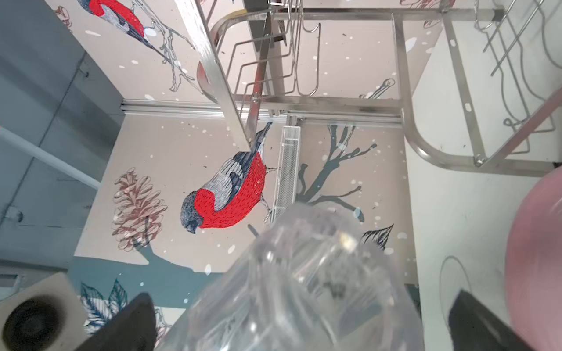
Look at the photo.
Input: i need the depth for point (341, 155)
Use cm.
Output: 92.0 cm.
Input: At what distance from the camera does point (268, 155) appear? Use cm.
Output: 95.1 cm.
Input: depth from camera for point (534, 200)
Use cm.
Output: 25.6 cm.
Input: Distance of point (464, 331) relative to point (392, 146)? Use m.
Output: 0.885 m.
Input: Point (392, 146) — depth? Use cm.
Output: 90.9 cm.
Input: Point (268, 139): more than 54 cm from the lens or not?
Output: Yes.
